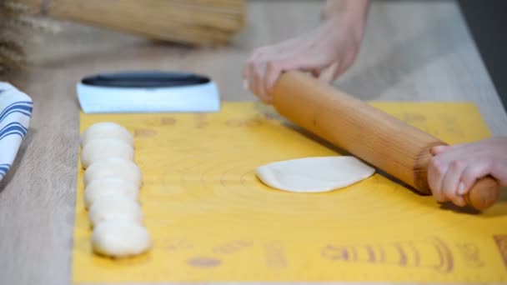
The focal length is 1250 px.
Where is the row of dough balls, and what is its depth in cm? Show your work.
Pixel: (112, 190)
Opposite edges: (102, 123), (122, 257)
Size in the image = √((122 − 102)² + (257 − 123)²) = 135 px
True size ≈ 15.5 cm
Distance = focal length × true size ÷ size in the image = 1250 × 15.5 ÷ 135 = 143.5 cm
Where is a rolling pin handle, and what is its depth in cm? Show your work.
Pixel: (484, 193)
Opposite edges: (469, 205), (497, 181)
Size in the image = √((497 − 469)² + (205 − 181)²) = 37 px
True size ≈ 4.1 cm
Distance = focal length × true size ÷ size in the image = 1250 × 4.1 ÷ 37 = 138.5 cm
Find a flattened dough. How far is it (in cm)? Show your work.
Pixel: (314, 173)
Opposite edges: (257, 176), (374, 170)
Size in the image = √((374 − 257)² + (176 − 170)²) = 117 px
True size ≈ 14.5 cm
Distance = focal length × true size ÷ size in the image = 1250 × 14.5 ÷ 117 = 154.9 cm
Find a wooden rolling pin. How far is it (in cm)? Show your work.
Pixel: (368, 132)
Opposite edges: (276, 84), (494, 201)
Size in the image = √((494 − 276)² + (201 − 84)²) = 247 px
True size ≈ 30.8 cm
Distance = focal length × true size ÷ size in the image = 1250 × 30.8 ÷ 247 = 155.9 cm
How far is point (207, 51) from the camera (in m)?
2.023
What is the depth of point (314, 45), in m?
1.736
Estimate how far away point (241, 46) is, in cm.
205.4
